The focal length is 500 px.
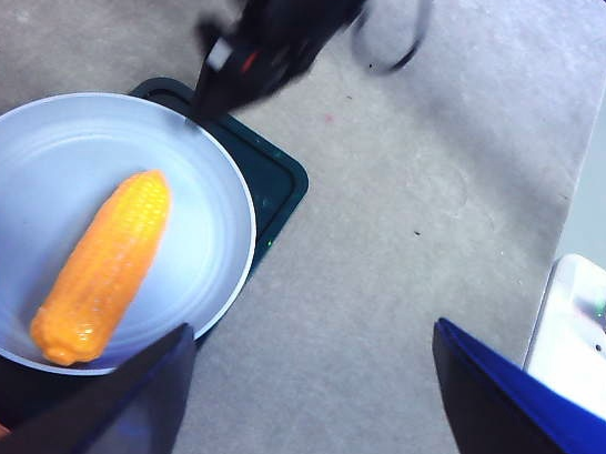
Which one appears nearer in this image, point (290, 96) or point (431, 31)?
point (290, 96)

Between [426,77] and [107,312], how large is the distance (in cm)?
40.2

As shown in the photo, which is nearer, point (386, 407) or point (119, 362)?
point (119, 362)

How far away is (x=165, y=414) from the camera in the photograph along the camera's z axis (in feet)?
0.345

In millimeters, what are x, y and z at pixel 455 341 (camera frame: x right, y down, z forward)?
(32, 24, 106)

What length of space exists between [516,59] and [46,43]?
502mm

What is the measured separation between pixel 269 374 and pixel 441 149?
280 mm

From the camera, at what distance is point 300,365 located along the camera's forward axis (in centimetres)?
37.2

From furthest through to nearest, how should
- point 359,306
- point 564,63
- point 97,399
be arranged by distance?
point 564,63 > point 359,306 > point 97,399

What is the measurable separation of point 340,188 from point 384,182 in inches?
1.82

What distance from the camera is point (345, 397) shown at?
371 millimetres

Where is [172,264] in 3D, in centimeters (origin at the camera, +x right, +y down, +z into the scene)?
(-9.5, 2.7, 37.1)

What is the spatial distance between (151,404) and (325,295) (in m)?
0.307

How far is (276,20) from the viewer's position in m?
0.310

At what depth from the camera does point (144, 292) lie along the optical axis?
0.357m

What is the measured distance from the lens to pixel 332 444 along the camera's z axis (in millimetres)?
356

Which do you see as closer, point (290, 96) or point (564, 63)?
point (290, 96)

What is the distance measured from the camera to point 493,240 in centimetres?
46.9

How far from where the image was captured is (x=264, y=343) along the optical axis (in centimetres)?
37.2

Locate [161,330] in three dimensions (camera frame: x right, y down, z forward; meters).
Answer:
(-0.097, 0.071, 0.350)

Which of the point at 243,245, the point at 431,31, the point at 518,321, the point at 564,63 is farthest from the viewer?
the point at 564,63

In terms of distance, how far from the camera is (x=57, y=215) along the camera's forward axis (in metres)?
0.360

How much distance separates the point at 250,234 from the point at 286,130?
13.0cm
